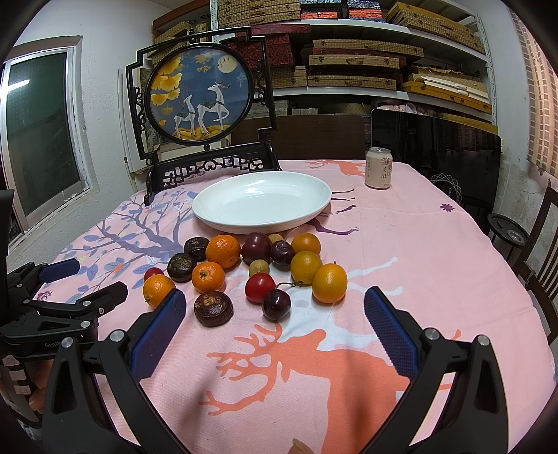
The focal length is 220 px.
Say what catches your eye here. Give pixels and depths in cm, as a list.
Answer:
- empty plate (314, 211): 30.9 cm
- fruits (258, 269): 23.7 cm
- drink can (378, 168): 43.1 cm
- pink tablecloth (401, 244): 26.8 cm
- white dish (262, 201): 42.6 cm

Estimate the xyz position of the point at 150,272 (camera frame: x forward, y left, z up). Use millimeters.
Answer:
(232, 157, -56)

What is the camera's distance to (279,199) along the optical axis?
42.7cm

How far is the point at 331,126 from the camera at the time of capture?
111.5 centimetres

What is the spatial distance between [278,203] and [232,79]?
38.5cm

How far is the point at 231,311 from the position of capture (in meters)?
0.200

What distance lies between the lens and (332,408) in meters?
0.113

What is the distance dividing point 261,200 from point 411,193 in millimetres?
335

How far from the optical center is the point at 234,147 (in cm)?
56.6

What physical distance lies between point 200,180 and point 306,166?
0.325 m

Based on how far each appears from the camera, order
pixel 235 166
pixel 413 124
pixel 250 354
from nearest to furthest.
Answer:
pixel 250 354, pixel 235 166, pixel 413 124

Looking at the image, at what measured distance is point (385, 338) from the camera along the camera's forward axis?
8.2 centimetres

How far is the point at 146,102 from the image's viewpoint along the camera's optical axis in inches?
17.01

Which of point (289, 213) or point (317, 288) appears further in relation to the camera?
point (289, 213)

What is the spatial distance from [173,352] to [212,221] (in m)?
0.188

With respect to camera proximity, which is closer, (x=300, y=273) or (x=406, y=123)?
(x=300, y=273)

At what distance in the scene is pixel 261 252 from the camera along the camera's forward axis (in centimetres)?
25.5

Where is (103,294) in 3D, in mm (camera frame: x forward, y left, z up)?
(118, 131, -51)
